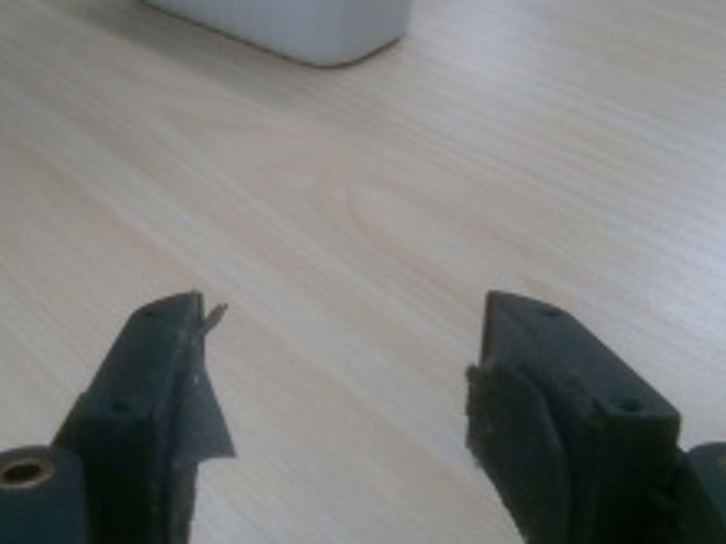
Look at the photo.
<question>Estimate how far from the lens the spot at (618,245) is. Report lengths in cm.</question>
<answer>Approximately 23.8cm</answer>
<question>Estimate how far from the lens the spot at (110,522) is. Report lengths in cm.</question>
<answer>Approximately 6.9cm</answer>
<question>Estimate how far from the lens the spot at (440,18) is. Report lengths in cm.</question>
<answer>Approximately 36.2cm</answer>
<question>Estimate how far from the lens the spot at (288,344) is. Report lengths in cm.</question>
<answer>Approximately 19.4cm</answer>
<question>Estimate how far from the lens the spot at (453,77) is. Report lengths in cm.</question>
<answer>Approximately 31.6cm</answer>
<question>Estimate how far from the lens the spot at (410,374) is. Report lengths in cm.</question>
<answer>Approximately 19.1cm</answer>
